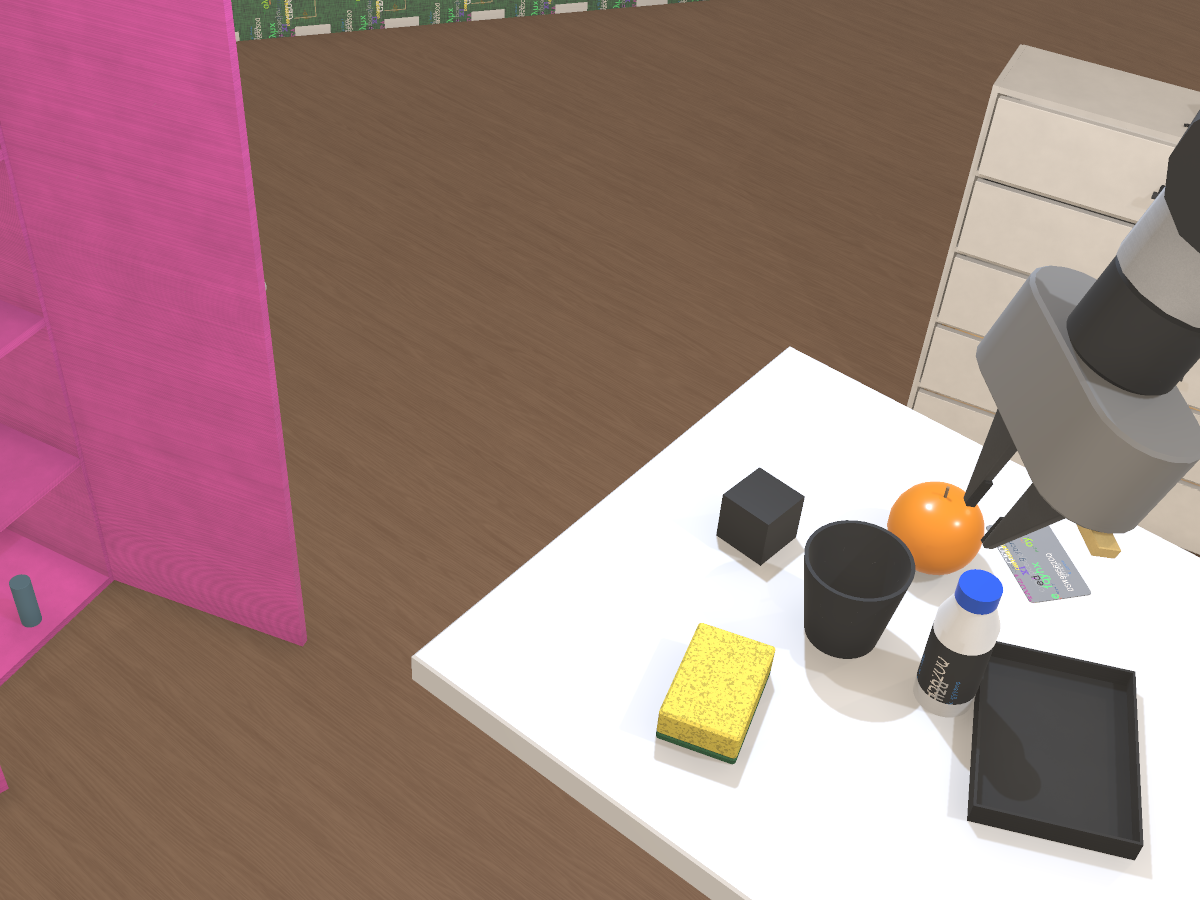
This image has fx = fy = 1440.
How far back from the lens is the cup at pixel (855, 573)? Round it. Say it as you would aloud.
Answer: Four feet.
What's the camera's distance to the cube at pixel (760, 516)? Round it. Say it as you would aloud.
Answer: Four feet.
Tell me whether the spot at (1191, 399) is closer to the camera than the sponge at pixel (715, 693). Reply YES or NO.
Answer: NO.
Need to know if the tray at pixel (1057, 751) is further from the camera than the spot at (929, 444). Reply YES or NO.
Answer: NO.
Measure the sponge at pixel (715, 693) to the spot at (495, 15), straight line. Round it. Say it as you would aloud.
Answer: Ten feet.
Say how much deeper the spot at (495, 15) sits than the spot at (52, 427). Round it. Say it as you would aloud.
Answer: Six feet.
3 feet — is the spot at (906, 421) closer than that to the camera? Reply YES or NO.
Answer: NO.
